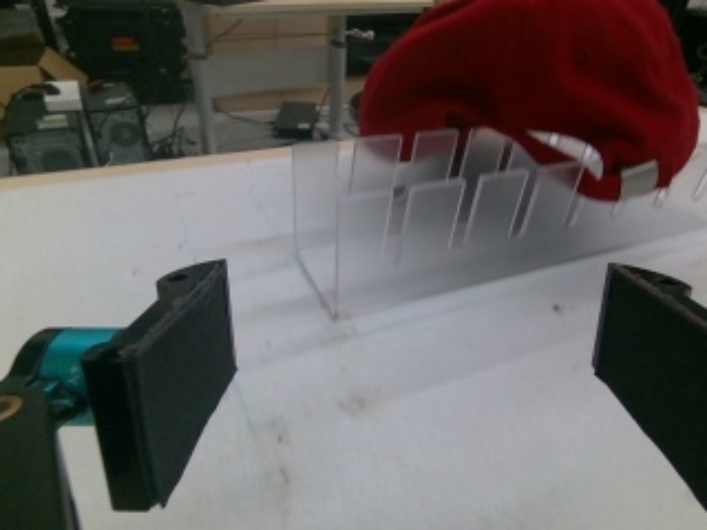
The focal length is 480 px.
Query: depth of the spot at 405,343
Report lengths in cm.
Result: 23cm
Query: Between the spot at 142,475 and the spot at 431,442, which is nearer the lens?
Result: the spot at 142,475
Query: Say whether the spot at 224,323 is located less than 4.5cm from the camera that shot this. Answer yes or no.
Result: no
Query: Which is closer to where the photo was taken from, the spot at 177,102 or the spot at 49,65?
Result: the spot at 49,65
